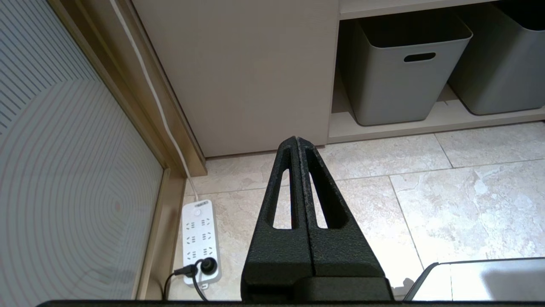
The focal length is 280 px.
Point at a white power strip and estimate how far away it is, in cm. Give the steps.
Position in the image: (200, 240)
Endpoints: (194, 202), (204, 289)
Size in the image = sqrt((204 - 194)^2 + (289 - 202)^2) = 88 px
True size ≈ 24.5 cm
Distance = focal length * true size / size in the image = 280 * 24.5 / 88 = 78.0 cm
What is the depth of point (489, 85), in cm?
82.2
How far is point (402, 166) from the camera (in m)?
0.877
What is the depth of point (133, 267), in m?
0.598
